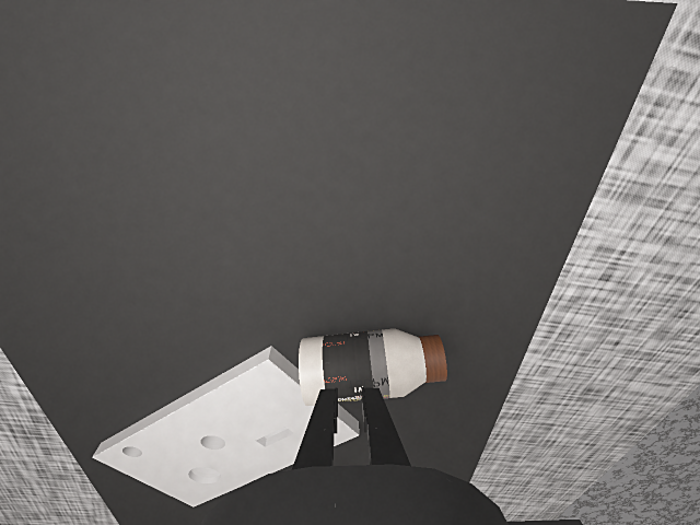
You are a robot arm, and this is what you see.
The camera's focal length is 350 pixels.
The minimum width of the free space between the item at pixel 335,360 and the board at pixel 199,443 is 1.1 cm.
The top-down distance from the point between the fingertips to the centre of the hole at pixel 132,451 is 24.9 cm.
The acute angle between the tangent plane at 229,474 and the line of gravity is 90 degrees.
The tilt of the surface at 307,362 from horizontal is 62 degrees.
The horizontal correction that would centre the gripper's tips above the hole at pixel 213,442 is 19.5 cm.
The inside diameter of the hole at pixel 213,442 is 2.0 cm.
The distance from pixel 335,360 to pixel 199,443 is 16.7 cm.
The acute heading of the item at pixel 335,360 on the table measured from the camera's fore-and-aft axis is 86 degrees.
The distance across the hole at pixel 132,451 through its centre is 1.6 cm.
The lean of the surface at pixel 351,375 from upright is 56 degrees.
